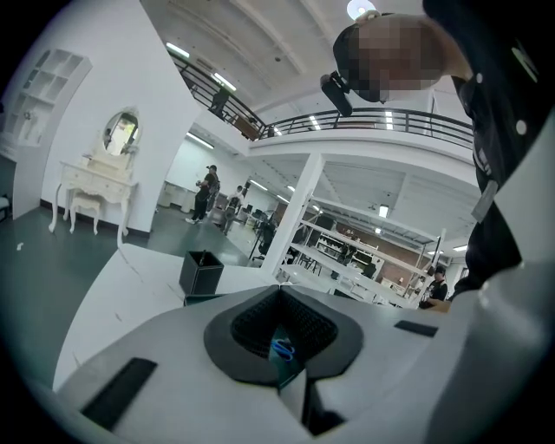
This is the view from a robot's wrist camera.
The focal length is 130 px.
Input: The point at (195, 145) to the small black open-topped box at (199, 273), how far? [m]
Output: 4.74
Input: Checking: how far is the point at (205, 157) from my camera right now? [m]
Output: 3.82
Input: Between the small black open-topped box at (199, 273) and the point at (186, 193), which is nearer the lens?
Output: small black open-topped box at (199, 273)
